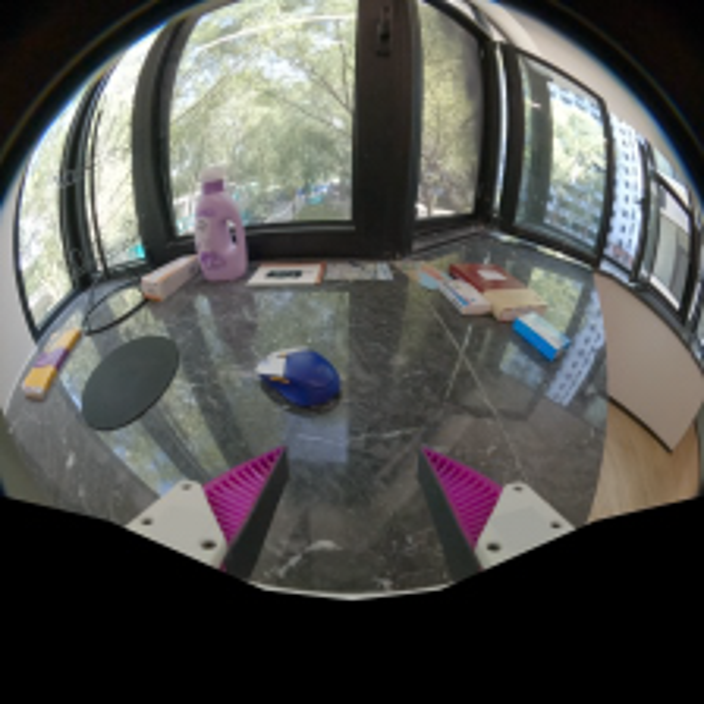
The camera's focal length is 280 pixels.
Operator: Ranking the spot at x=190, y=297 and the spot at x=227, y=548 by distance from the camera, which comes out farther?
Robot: the spot at x=190, y=297
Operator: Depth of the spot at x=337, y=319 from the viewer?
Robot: 455 mm
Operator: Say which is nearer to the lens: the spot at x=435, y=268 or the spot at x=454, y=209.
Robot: the spot at x=435, y=268
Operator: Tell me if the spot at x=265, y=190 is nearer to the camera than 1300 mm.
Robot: yes
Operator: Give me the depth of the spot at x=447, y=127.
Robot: 640 mm
